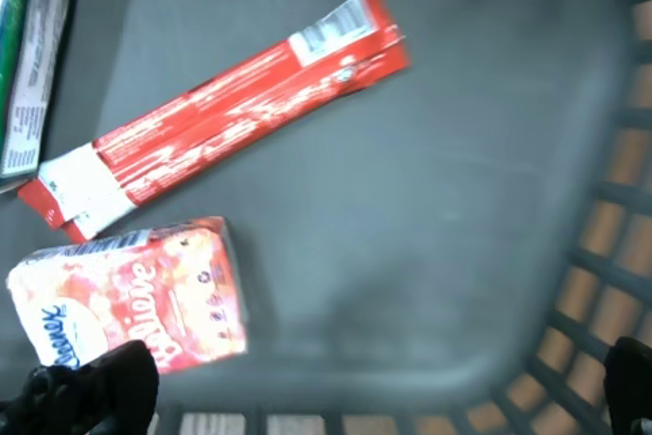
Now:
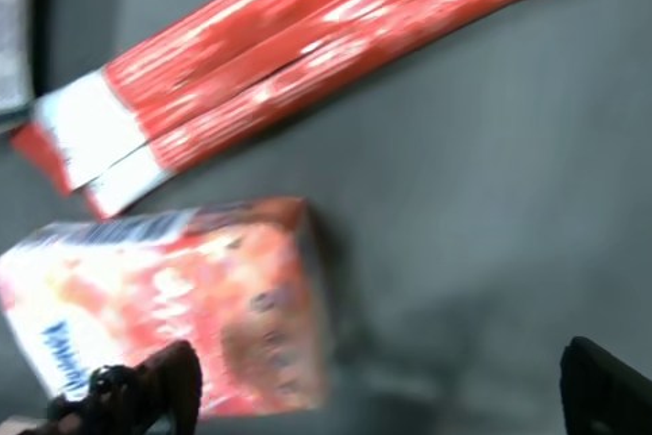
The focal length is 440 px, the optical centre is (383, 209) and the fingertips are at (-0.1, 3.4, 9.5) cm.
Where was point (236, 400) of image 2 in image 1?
[187, 350]
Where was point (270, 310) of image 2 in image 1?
[208, 282]
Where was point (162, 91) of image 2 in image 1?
[133, 154]
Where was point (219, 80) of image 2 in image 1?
[170, 147]
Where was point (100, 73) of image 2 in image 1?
[92, 145]
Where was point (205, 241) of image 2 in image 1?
[165, 242]
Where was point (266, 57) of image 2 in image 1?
[199, 133]
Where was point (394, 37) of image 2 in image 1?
[272, 120]
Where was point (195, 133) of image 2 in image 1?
[154, 179]
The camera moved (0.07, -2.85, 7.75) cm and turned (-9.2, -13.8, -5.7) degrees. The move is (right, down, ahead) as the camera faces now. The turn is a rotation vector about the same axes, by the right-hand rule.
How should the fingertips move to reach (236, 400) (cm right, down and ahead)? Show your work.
Match in image 1: (187, 350)
Lens distortion: small
Corrected for the turn = (187, 350) rotated by (9.2, 13.8, 5.7) degrees = (300, 255)
Shift in y = 255 - 400 = -145 px
Pixels from centre = 255 - 209 = 46 px
Depth = (focal length × move down - pixels from centre × move ahead) / shift = (440 × (-2.85) - 46 × 7.75) / (-145) = (-1254 - 356.5) / (-145) = -1610.5 / (-145) = 11.1 cm
Right of the camera = (x - centre x) × depth / focal length = (236 - 383) × 11.1 / 440 = -3.7 cm
Down from the camera = (y - centre y) × depth / focal length = (400 - 209) × 11.1 / 440 = 4.8 cm
From the fingertips = (right, down, depth) - fingertips = (-3.7, 4.8, 11.1) - (-0.1, 3.4, 9.5) = (-3.6, 1.4, 1.6) cm
Would closing now pinch that exact spot? no
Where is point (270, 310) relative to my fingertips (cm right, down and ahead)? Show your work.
Match in image 1: (208, 282)
Lens distortion: small
Corrected for the turn = (208, 282) rotated by (9.2, 13.8, 5.7) degrees = (321, 197)
Shift in y = 197 - 310 = -113 px
Pixels from centre = 197 - 209 = -12 px
Depth = (focal length × move down - pixels from centre × move ahead) / shift = (440 × (-2.85) - (-12) × 7.75) / (-113) = (-1254 - (-93)) / (-113) = -1161 / (-113) = 10.3 cm
Right of the camera = (x - centre x) × depth / focal length = (270 - 383) × 10.3 / 440 = -2.6 cm
Down from the camera = (y - centre y) × depth / focal length = (310 - 209) × 10.3 / 440 = 2.4 cm
From the fingertips = (right, down, depth) - fingertips = (-2.6, 2.4, 10.3) - (-0.1, 3.4, 9.5) = (-2.5, -1.0, 0.8) cm
Would closing now pinch that exact spot? maybe
